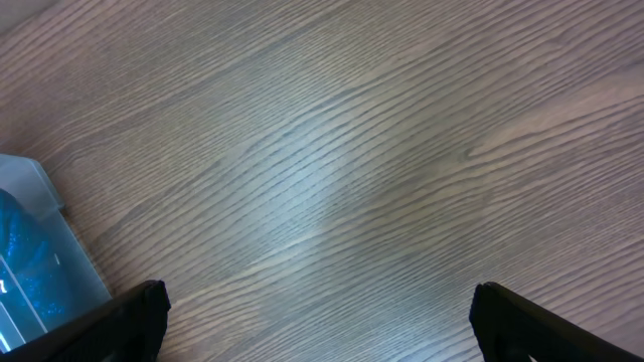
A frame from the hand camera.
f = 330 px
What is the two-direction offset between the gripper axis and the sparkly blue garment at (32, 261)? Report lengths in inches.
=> left: 11.2 inches, down: 5.3 inches
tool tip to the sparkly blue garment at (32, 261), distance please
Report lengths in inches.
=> approx 14.3 inches
